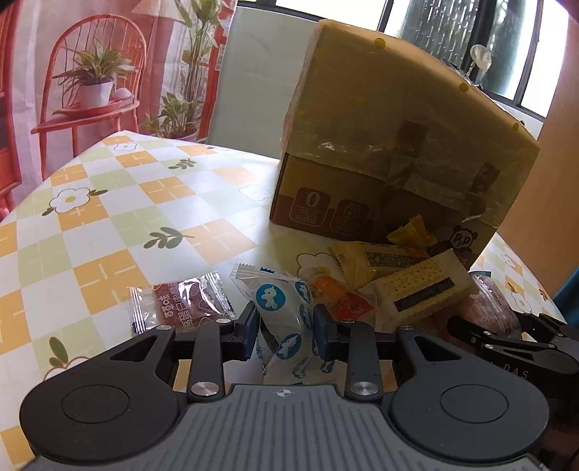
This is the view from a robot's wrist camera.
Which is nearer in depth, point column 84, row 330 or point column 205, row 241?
point column 84, row 330
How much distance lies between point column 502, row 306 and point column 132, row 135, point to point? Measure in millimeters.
around 541 millimeters
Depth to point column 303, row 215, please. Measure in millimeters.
around 250 millimeters
